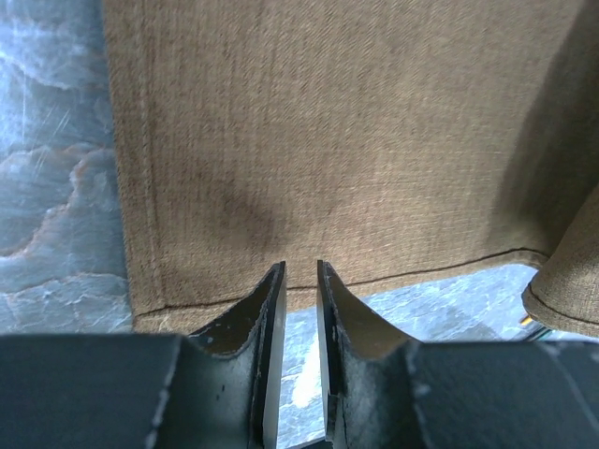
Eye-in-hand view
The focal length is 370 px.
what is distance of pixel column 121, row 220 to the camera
4.7in

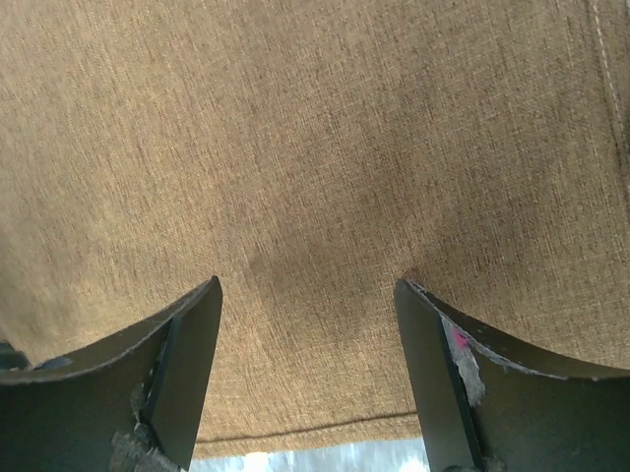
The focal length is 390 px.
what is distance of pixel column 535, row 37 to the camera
4.8in

